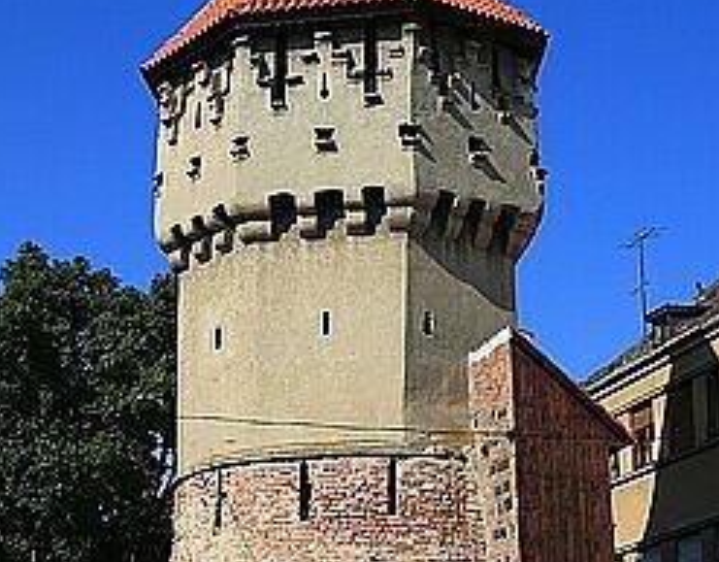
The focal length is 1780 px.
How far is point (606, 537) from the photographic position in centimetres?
2868

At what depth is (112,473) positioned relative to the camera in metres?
35.0

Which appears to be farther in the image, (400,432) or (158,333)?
(158,333)

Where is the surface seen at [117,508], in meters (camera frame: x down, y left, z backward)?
(4.62, 4.92, -35.97)

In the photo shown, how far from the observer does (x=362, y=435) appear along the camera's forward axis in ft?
94.0

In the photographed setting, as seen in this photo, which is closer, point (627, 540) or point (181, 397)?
point (181, 397)

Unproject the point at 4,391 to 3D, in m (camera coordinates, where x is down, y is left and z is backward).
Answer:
(2.22, 7.14, -35.47)

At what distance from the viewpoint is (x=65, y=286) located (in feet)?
122

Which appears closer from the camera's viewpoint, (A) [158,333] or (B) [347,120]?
(B) [347,120]

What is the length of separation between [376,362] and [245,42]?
5.96 meters

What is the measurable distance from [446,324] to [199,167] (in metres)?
5.16

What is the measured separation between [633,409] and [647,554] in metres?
3.48

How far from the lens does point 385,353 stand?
2910 centimetres

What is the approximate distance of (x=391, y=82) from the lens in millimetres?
29912

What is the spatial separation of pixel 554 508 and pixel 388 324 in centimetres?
405

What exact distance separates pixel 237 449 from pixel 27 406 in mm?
8156

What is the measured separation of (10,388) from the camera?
35.6 metres

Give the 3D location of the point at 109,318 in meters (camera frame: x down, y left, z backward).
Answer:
(0.79, 5.22, -36.93)

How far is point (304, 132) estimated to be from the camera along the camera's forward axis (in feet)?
97.9

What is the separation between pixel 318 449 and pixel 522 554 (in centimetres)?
370

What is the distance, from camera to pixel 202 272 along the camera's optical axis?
31100 millimetres
